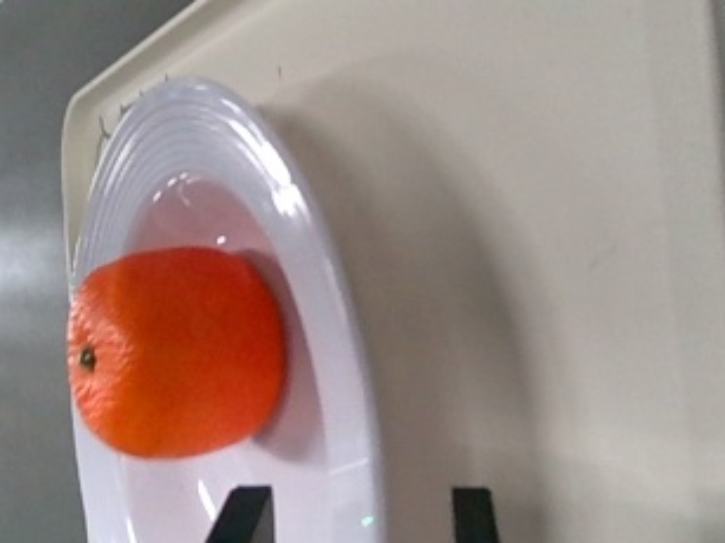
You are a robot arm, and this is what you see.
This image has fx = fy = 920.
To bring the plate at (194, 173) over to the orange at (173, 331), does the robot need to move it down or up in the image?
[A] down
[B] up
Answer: [A]
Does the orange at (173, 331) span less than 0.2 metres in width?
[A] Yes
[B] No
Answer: [A]
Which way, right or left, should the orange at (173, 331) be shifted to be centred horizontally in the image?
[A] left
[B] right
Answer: [B]
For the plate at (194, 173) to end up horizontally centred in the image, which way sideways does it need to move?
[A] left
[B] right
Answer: [B]
